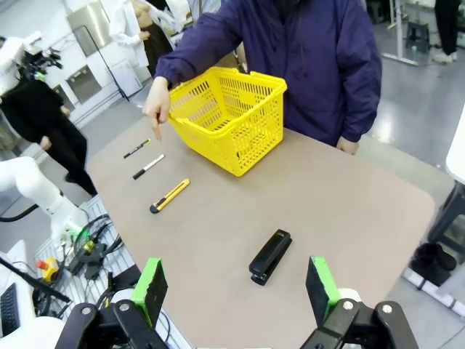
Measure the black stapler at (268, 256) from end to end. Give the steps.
Real span ≈ 12.1 cm
Opposite edges: (253, 281), (284, 231)
Span in the image = √((284 - 253)² + (281 - 231)²) = 59 px
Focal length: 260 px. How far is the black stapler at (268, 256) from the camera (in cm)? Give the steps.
Distance from the camera = focal length × real span / span in the image = 260 × 12.1 / 59 = 53.3 cm
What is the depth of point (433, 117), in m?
1.825
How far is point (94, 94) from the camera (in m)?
3.747
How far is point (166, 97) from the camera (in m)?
0.650
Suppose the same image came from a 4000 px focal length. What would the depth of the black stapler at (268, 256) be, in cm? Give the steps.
Distance from the camera = focal length × real span / span in the image = 4000 × 12.1 / 59 = 820.3 cm
